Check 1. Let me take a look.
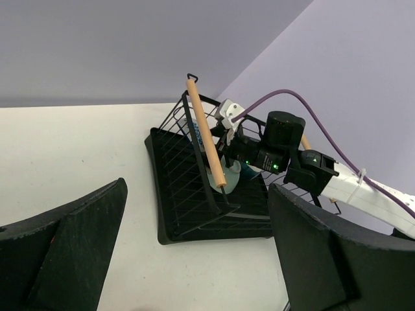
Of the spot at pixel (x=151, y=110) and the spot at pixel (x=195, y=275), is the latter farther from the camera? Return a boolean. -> False
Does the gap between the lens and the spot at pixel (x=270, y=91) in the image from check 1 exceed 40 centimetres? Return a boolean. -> True
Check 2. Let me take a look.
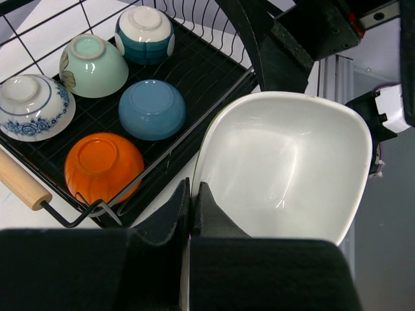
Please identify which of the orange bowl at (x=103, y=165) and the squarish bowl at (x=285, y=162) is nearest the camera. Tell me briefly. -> The squarish bowl.
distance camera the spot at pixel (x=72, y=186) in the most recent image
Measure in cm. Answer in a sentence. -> The camera is 35.3 centimetres from the spot at pixel (x=72, y=186) in the most recent image.
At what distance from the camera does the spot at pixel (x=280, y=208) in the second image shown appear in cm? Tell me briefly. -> About 18.3 centimetres from the camera.
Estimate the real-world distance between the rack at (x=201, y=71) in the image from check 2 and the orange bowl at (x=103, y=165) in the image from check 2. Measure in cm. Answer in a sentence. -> That's roughly 29.0 centimetres.
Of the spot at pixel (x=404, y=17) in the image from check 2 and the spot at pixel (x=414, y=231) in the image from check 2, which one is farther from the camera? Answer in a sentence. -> It would be the spot at pixel (x=414, y=231) in the image from check 2.
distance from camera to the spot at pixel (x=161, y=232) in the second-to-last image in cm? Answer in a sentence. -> It's 53.9 centimetres away.
